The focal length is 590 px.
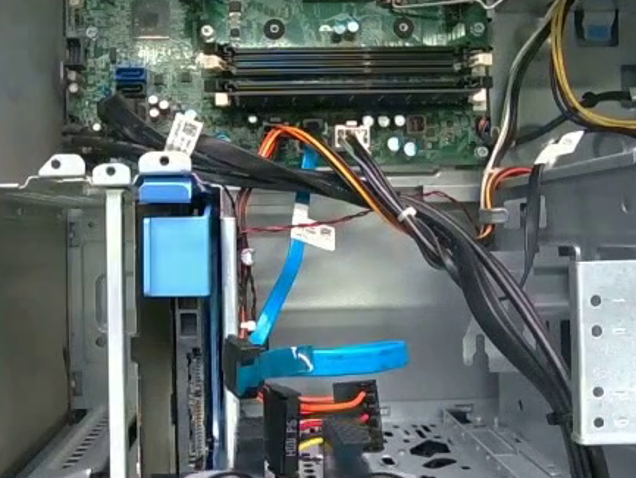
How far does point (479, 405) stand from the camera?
356 millimetres

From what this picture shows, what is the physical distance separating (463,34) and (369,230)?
12.4 cm

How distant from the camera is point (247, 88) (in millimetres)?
313

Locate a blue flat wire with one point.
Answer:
[315, 359]

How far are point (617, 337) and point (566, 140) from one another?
104mm

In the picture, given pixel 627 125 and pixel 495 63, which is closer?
pixel 627 125

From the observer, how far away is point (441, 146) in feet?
1.110

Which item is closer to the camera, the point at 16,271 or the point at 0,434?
the point at 0,434

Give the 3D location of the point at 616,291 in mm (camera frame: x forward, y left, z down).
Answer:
(199, -96, 17)

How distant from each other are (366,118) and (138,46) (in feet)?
0.440

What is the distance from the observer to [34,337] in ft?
0.879

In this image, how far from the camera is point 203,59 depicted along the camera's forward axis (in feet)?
1.004

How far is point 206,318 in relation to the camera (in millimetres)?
195

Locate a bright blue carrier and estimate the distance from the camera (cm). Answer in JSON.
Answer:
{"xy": [176, 258], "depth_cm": 18.6}

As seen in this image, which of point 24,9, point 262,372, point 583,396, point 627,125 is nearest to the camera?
point 262,372

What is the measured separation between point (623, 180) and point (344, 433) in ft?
0.485

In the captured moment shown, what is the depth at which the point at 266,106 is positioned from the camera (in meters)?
0.320

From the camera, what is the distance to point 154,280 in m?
0.185

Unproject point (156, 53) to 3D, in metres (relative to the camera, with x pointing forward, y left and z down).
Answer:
(0.318, 0.091, -0.104)
